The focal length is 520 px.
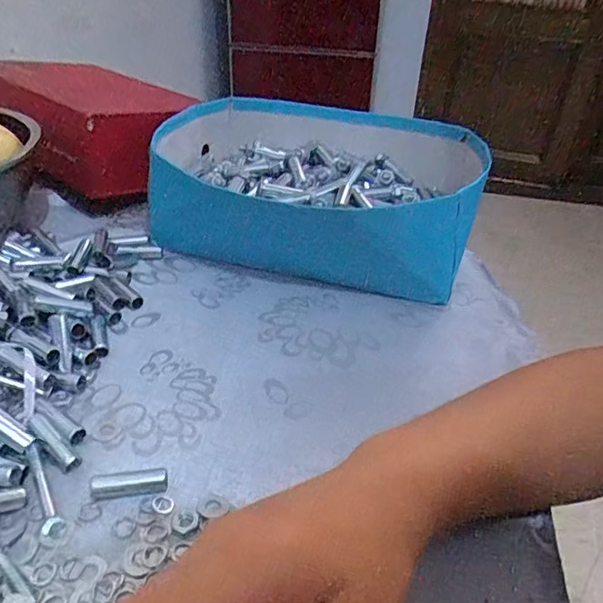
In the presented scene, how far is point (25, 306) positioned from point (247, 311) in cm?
16.0

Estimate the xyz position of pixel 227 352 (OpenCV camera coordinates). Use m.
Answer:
(-0.053, 0.037, 0.377)

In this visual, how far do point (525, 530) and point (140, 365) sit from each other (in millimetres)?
258

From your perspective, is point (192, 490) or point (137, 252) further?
point (137, 252)

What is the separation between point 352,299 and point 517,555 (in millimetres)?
230

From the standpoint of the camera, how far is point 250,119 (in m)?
0.59

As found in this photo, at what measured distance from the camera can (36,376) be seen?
323 mm

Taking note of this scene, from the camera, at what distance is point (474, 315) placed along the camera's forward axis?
0.43 meters

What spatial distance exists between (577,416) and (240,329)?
23.4 centimetres

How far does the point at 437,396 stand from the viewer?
0.35 m

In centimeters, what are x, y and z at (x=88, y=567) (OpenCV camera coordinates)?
(-10.2, 12.7, 24.8)

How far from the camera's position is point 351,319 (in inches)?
16.34

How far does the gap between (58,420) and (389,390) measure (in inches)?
8.26

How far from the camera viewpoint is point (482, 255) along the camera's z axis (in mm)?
506

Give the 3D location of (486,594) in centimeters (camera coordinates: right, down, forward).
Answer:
(8.8, 13.9, 24.7)

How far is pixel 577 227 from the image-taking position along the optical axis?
46.4cm

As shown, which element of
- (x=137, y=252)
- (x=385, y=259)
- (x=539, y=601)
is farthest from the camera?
(x=137, y=252)

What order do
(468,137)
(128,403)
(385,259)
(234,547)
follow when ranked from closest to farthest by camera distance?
(234,547)
(128,403)
(385,259)
(468,137)

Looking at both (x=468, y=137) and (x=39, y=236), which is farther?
(x=468, y=137)

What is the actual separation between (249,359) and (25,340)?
15.0 centimetres

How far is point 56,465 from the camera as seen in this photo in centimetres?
28.6

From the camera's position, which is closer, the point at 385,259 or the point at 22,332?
the point at 22,332

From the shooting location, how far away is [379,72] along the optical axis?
763mm
